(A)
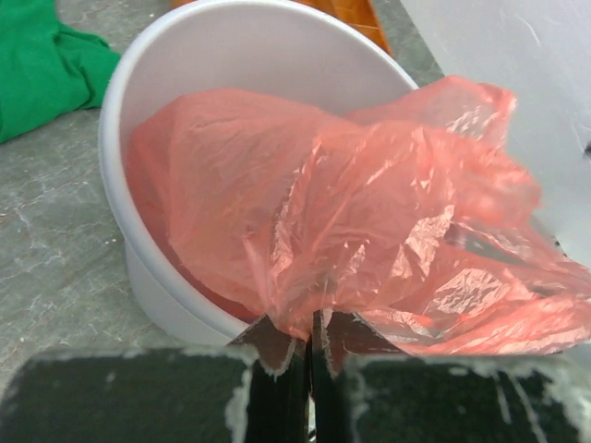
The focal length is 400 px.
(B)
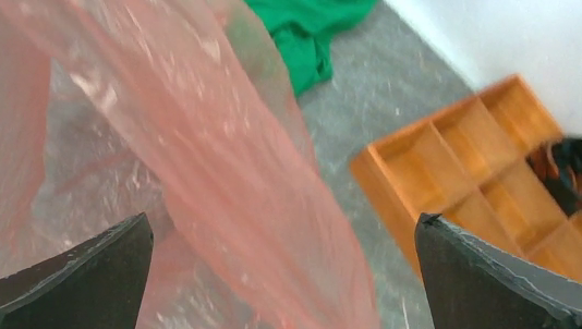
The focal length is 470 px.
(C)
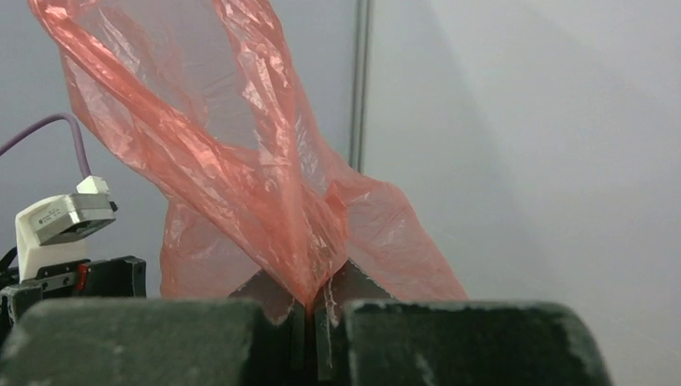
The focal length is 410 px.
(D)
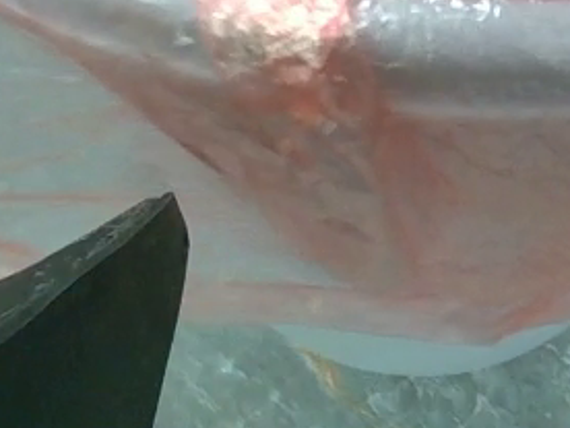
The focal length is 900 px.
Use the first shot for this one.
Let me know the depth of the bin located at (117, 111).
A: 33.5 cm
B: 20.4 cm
B
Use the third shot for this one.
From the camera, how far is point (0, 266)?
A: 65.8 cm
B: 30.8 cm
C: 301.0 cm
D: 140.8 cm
B
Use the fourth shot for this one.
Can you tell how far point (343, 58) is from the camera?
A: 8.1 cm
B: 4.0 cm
A
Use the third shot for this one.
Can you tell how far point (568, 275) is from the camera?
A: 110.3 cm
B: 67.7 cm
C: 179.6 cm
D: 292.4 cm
B
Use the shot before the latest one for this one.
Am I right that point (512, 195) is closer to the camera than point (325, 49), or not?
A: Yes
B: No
A
